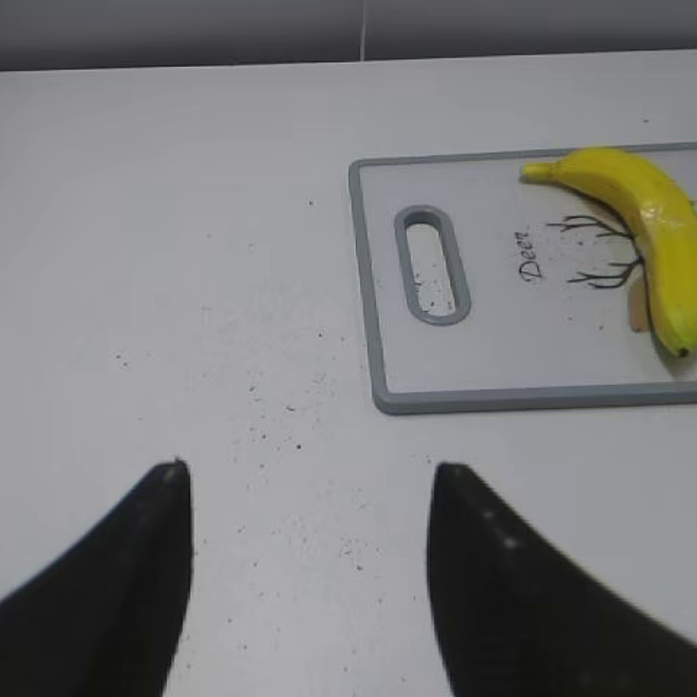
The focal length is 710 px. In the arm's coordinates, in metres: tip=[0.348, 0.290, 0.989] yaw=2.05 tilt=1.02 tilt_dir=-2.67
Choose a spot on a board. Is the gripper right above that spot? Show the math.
Board: pixel (511, 379)
Where the gripper would land: below the picture
Offset right in the picture ≈ 0.125 m
Offset up in the picture ≈ 0.185 m
Picture right, in the arm's axes = (cos(yaw), sin(yaw)) = (cos(2.05), sin(2.05)) = (-0.461, 0.887)
Picture up, in the arm's axes = (-sin(yaw), cos(yaw)) = (-0.887, -0.461)
Move = offset right · picture right + offset up · picture up = 0.125 · (-0.461, 0.887) + 0.185 · (-0.887, -0.461) = (-0.222, 0.026) m
New position = tip + move = (0.348, 0.290) + (-0.222, 0.026) = (0.126, 0.316) m
Length of the move = √((-0.222)² + 0.026²) = 0.224 m
Lined up (within 0.02 m)? 0.224 ≥ 0.02, so no
